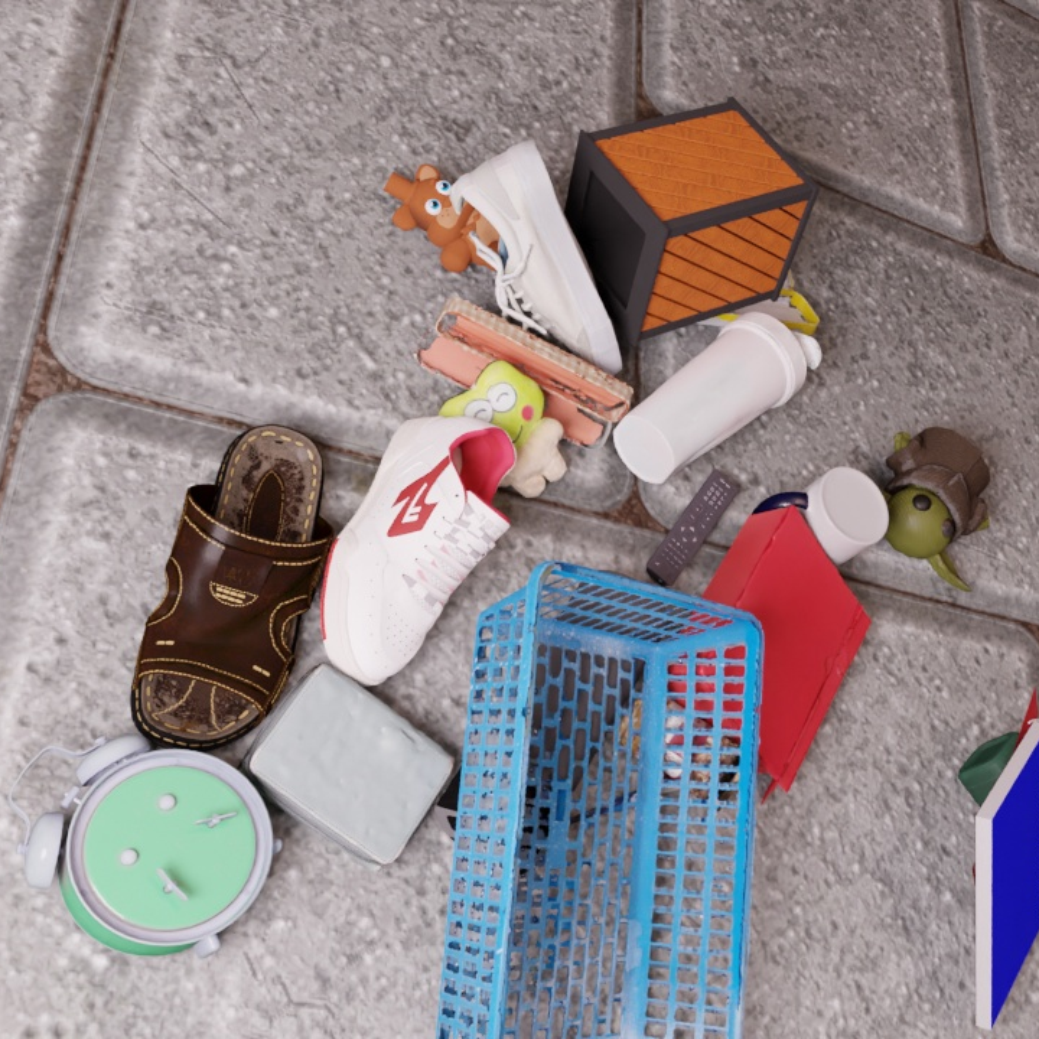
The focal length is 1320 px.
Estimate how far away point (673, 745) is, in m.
1.047
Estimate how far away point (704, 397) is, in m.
1.200
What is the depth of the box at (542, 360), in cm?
115.2
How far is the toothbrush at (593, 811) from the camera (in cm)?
106.5
